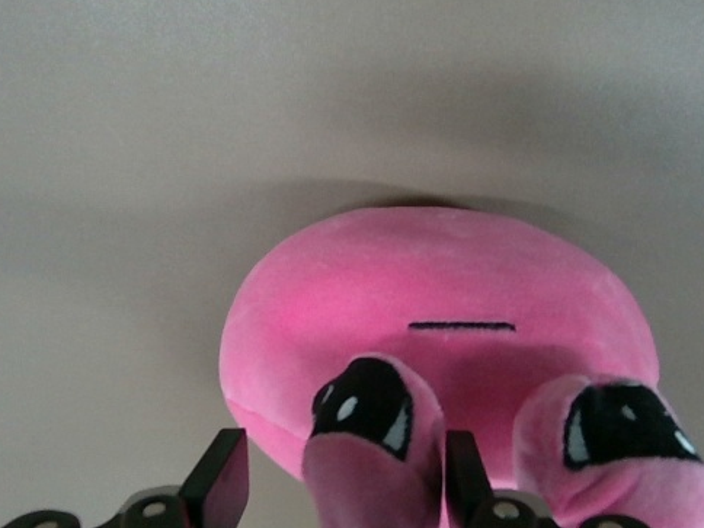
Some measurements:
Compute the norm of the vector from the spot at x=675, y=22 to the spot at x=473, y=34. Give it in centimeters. About 9.7 cm apart.
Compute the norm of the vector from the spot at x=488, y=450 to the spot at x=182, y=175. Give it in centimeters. About 20.1 cm apart.
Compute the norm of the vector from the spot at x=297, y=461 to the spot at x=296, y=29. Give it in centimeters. About 19.3 cm apart.
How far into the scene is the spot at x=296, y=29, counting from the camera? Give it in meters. 0.266 m, roughly.
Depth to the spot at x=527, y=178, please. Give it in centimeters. I'd say 29.0 cm.
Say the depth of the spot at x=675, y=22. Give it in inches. The depth is 10.2 in.
